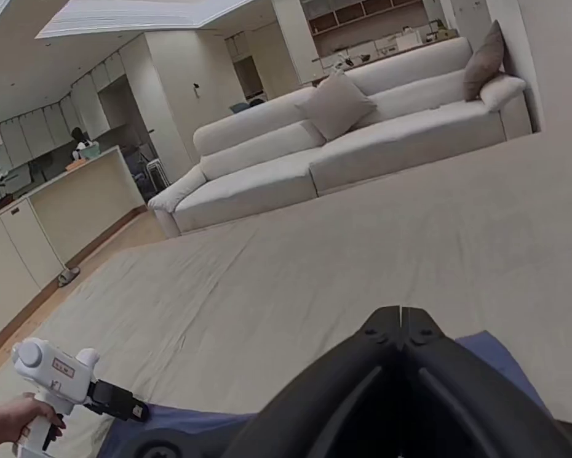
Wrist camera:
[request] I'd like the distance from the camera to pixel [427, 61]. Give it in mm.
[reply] 2034 mm
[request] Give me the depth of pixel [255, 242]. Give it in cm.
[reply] 100.7 cm
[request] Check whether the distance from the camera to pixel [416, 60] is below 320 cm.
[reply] yes
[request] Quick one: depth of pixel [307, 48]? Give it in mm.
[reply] 5240 mm
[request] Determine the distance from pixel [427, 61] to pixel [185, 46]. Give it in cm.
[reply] 479.0 cm
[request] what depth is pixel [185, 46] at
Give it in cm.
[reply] 543.6 cm
